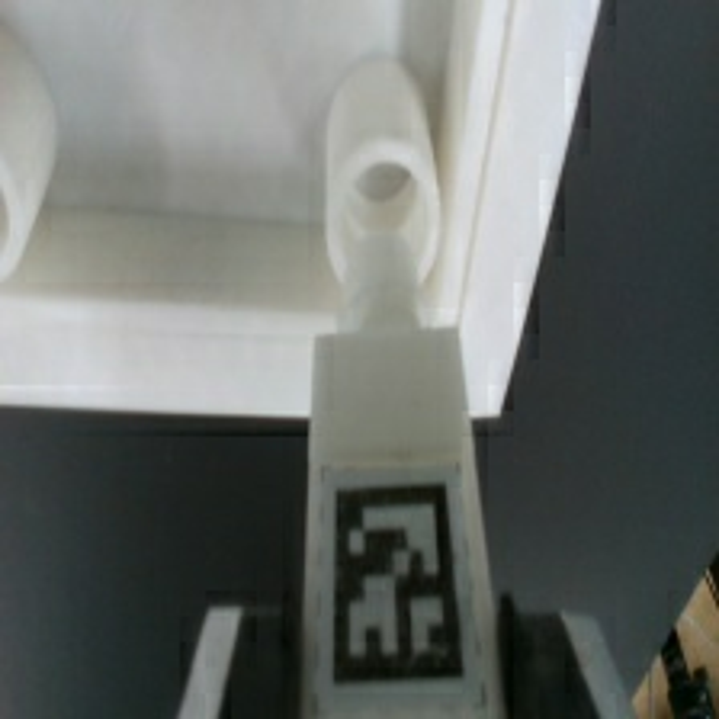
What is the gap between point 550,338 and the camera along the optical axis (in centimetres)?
20.6

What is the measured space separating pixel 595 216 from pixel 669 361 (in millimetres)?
64

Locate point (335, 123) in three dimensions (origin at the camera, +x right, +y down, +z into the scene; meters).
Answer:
(-0.009, -0.038, 0.149)

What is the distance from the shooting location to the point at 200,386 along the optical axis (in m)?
0.17

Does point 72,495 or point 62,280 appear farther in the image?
point 72,495

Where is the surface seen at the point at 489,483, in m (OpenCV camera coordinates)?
(0.060, 0.035, 0.244)

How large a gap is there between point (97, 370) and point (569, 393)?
0.18 metres

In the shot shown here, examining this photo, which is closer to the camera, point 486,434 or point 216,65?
point 216,65

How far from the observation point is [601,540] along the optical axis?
0.880 ft

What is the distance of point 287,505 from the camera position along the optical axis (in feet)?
0.80

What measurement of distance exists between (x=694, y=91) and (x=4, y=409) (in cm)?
26.4

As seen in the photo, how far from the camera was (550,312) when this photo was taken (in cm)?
20.1

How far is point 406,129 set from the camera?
0.14m

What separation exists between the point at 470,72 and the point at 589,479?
6.36 inches

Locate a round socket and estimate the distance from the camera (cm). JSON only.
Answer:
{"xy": [383, 194], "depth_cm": 16.6}

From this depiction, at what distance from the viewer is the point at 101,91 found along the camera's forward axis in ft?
0.49

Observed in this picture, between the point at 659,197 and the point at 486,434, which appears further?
the point at 486,434

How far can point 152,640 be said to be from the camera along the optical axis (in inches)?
11.28
